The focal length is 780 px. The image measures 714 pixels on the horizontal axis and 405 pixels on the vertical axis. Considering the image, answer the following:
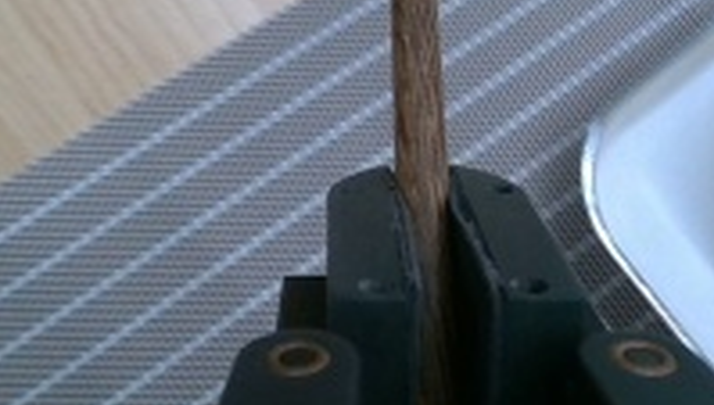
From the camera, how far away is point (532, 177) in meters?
0.214

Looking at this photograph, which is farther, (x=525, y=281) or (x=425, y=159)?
(x=425, y=159)

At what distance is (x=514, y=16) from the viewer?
22.3 centimetres

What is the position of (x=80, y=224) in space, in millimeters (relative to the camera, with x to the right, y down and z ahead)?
(-71, 5, 199)

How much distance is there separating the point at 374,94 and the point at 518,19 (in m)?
0.048

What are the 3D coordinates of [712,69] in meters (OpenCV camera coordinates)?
(0.102, -0.038, 0.223)

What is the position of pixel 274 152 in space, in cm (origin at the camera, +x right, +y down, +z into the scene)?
(-2.2, -1.3, 20.8)

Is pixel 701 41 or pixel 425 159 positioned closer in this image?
pixel 425 159

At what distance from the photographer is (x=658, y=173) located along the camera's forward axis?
21.5 centimetres

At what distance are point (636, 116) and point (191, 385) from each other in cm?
13.9

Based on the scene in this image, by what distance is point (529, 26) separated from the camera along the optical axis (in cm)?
22.3

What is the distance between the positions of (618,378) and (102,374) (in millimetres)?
151

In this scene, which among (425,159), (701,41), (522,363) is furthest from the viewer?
(701,41)

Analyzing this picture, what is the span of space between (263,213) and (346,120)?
0.034m

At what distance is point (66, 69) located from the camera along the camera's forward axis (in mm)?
208

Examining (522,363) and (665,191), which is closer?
(522,363)

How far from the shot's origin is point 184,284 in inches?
7.80

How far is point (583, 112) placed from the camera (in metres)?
0.219

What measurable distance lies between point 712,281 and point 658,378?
0.155m

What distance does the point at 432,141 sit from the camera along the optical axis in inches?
4.23

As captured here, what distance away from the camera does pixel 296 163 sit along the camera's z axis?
0.682ft

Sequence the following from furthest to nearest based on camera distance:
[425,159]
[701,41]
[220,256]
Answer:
[701,41] → [220,256] → [425,159]
